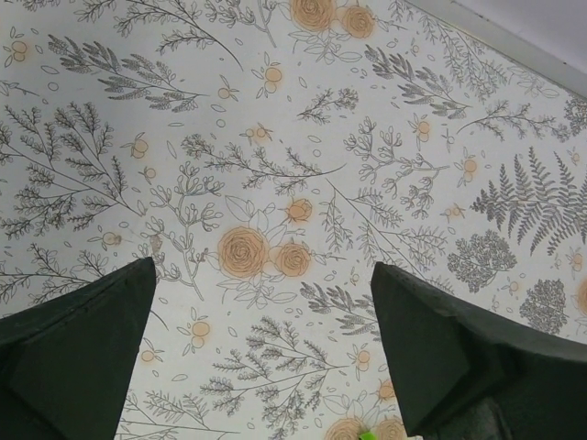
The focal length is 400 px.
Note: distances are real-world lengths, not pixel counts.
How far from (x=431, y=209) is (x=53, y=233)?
0.985ft

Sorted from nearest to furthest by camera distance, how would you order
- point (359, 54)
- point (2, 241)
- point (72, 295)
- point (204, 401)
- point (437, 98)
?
1. point (72, 295)
2. point (2, 241)
3. point (204, 401)
4. point (359, 54)
5. point (437, 98)

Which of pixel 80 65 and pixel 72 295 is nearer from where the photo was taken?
pixel 72 295

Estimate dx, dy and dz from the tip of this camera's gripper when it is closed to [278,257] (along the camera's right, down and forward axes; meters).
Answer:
(0.000, 0.009, 0.161)

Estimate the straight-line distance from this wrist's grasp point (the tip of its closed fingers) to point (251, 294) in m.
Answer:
0.160

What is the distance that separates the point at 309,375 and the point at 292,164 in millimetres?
170

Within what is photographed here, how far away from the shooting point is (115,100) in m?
0.271

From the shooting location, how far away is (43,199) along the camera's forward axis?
0.257 m

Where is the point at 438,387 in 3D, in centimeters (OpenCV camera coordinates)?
(3.4, 4.0, 9.5)

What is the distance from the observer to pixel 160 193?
0.923 ft

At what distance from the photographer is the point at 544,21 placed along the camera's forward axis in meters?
0.354

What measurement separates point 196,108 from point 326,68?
0.361 ft

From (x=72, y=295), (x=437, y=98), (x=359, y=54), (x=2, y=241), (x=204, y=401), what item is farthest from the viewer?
(x=437, y=98)

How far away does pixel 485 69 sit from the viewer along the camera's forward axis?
36.9cm

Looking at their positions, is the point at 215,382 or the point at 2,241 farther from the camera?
the point at 215,382

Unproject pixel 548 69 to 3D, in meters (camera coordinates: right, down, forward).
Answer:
(0.241, -0.143, 0.390)

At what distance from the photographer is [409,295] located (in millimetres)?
113

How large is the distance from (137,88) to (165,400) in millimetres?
229

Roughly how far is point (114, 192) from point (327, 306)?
0.611ft

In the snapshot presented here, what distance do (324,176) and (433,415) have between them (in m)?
0.239

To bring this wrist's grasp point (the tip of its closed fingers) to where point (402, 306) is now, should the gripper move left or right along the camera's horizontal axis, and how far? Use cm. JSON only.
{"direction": "right", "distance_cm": 4.4}

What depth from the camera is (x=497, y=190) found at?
14.73 inches

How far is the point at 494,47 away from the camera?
0.372 meters

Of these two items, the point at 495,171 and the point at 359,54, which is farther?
the point at 495,171

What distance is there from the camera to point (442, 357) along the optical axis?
0.093m

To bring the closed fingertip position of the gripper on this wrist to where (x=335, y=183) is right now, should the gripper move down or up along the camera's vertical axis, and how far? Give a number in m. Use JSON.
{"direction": "up", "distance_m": 0.050}

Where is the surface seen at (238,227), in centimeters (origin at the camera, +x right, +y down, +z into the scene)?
(-4.2, 0.6, 30.0)
